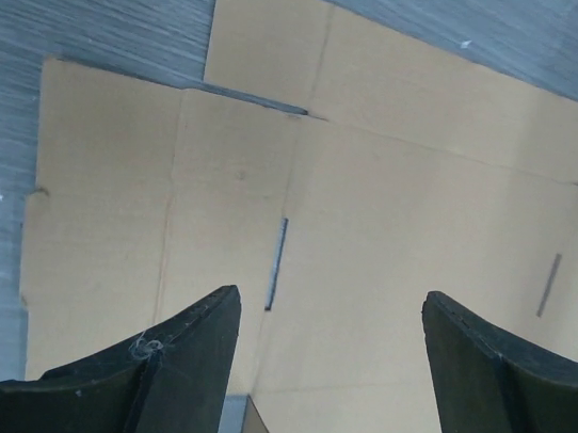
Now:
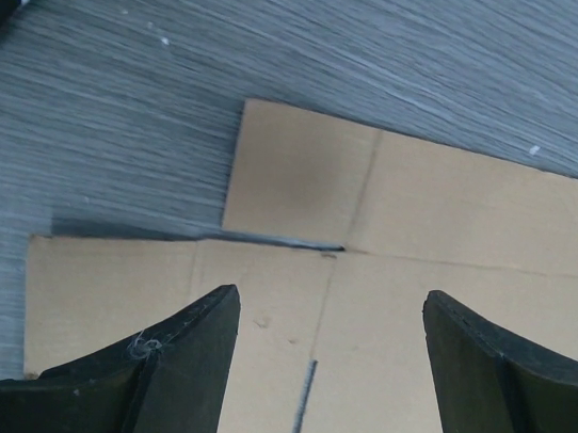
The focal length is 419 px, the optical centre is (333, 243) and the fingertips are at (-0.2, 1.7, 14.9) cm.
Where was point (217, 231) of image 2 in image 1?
[199, 84]
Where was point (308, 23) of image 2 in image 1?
out of view
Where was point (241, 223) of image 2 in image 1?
[219, 79]
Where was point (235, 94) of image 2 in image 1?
out of view
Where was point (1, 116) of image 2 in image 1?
out of view
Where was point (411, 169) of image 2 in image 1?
[360, 45]
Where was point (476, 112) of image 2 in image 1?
[413, 4]
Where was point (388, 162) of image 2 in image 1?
[341, 36]
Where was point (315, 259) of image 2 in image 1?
[282, 120]
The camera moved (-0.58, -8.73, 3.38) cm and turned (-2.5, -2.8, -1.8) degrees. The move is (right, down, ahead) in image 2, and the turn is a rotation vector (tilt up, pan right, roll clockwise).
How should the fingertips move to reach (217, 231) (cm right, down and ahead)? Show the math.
In image 1: (199, 84)
Lens distortion: small
With the camera's turn undone = (199, 84) rotated by (2.5, 2.8, 1.8) degrees = (224, 61)
Parallax in y = 61 − 231 = -170 px
Pixels from centre = 61 − 243 = -182 px
Depth = (focal length × move down − pixels from centre × move ahead) ÷ parallax = (419 × (-8.73) − (-182) × 3.38) ÷ (-170) = (-3657.87 − (-615.16)) ÷ (-170) = -3042.71 ÷ (-170) = 17.9 cm
Right of the camera = (x − centre x) × depth ÷ focal length = (217 − 333) × 17.9 ÷ 419 = -5.0 cm
Down from the camera = (y − centre y) × depth ÷ focal length = (231 − 243) × 17.9 ÷ 419 = -0.5 cm
From the fingertips = (right, down, depth) − fingertips = (-5.0, -0.5, 17.9) − (-0.2, 1.7, 14.9) = (-4.8, -2.2, 3.0) cm
Is that point where the fingertips would close? no
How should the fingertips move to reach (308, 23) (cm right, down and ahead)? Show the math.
In image 1: out of view, so can't triangulate
Depth ≈ 16.1 cm
Right of the camera = (x − centre x) × depth ÷ focal length = (308 − 333) × 16.1 ÷ 419 = -1.0 cm
Down from the camera = (y − centre y) × depth ÷ focal length = (23 − 243) × 16.1 ÷ 419 = -8.5 cm
From the fingertips = (right, down, depth) − fingertips = (-1.0, -8.5, 16.1) − (-0.2, 1.7, 14.9) = (-0.8, -10.2, 1.2) cm
Is that point where the fingertips would close? no
